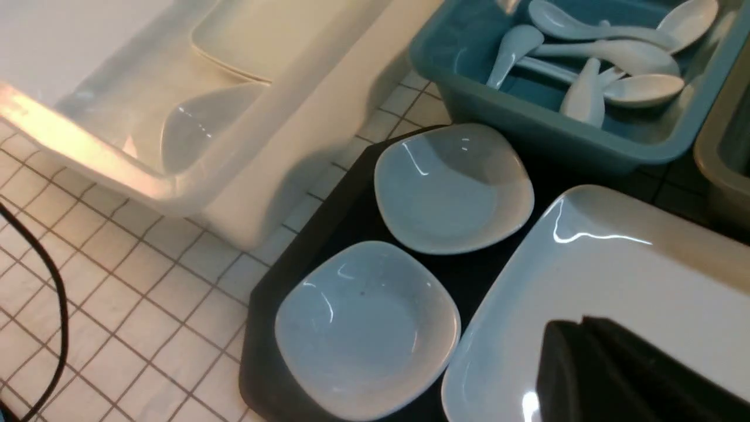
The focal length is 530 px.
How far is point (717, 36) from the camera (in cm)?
48.8
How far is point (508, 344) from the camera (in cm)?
39.9
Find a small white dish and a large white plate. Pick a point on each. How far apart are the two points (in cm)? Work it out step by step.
Small white dish: at (368, 320), depth ≈ 42.3 cm
Large white plate: at (616, 261), depth ≈ 42.1 cm
Difference across the image ≈ 20.1 cm
Depth difference = 42.3 - 42.1 = 0.2 cm
Straight-line distance = √(difference across the image² + depth difference²) = √(20.1² + 0.2²) = 20.1 cm
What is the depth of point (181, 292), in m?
0.467
